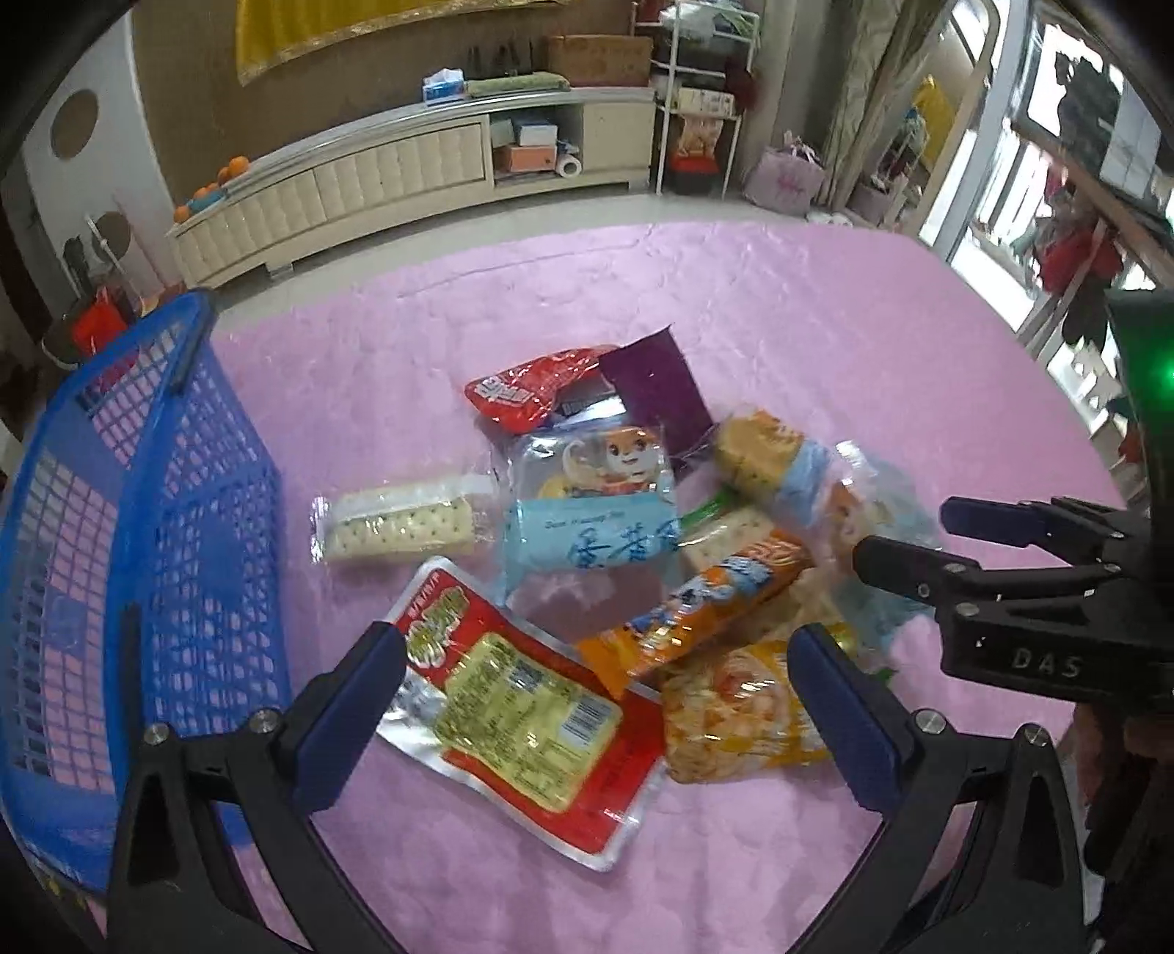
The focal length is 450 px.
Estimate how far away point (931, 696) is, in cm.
17.7
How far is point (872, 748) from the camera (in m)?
0.063
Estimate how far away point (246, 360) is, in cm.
29.3
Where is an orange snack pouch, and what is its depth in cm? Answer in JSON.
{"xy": [764, 568], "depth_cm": 18.0}
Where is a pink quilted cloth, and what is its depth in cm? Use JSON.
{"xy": [850, 332], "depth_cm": 32.8}
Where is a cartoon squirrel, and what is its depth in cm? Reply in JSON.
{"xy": [629, 468], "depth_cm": 20.4}
